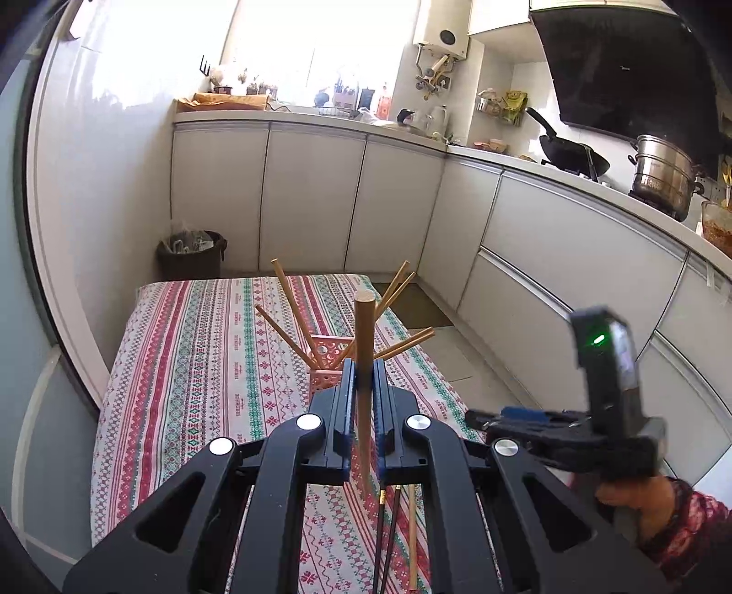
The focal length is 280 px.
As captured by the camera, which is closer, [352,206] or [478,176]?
[478,176]

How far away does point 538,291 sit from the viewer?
0.789 metres

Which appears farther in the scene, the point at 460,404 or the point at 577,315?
the point at 460,404

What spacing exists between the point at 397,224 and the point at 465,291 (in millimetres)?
455

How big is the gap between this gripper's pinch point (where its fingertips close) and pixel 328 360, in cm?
28.6

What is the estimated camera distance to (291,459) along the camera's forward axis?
2.40 inches

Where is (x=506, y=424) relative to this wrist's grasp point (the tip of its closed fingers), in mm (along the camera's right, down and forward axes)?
(99, 54, 37)

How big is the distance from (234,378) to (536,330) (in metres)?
0.861

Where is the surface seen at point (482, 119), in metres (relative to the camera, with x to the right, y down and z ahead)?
(0.694, -1.069, 1.321)

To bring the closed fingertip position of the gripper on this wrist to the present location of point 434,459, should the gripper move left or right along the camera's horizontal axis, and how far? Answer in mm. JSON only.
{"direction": "right", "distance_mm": 18}

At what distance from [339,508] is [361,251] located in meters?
1.166

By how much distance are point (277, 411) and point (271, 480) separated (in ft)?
1.196

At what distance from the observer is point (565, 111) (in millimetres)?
890

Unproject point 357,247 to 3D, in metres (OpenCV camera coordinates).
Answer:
(-0.041, -0.242, 1.310)

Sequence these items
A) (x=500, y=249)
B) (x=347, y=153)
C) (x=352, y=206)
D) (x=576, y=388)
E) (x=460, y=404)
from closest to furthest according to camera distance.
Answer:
1. (x=460, y=404)
2. (x=576, y=388)
3. (x=500, y=249)
4. (x=347, y=153)
5. (x=352, y=206)

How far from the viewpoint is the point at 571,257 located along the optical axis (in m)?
0.662

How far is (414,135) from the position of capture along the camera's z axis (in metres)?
1.082

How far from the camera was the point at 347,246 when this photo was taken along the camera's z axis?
1293 mm

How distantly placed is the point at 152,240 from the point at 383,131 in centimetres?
99.8

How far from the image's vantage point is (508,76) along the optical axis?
1196 millimetres

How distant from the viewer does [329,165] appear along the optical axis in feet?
3.481

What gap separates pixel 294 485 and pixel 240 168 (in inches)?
45.36

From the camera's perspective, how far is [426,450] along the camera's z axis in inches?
2.73

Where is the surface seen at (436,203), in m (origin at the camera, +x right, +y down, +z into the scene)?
(0.343, -0.467, 1.295)

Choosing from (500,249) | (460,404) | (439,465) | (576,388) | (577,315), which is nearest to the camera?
(439,465)

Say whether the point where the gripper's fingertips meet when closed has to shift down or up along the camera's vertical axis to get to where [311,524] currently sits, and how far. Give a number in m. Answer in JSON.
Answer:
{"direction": "down", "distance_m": 0.222}

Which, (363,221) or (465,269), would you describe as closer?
(465,269)
